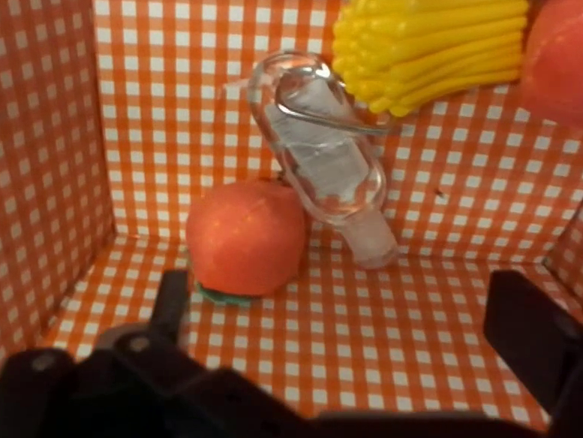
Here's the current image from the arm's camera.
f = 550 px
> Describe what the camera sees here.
A small clear bottle, a reddish fruit-like object with a bit of green, and a bright yellow bundle of strands sit against orange and white checked surfaces. Another reddish object is partly cut off at the top right. Dark gripper parts show along the bottom of the view.
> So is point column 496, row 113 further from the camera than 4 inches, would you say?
yes
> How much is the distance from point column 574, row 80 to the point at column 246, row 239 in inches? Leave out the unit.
4.7
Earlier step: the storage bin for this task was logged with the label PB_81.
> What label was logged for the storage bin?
The storage bin was logged as PB_81.
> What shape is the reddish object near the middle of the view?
It is roundish, like a fruit.
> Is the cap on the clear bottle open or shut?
The cap looks shut.
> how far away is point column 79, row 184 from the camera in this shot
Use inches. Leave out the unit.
9.1
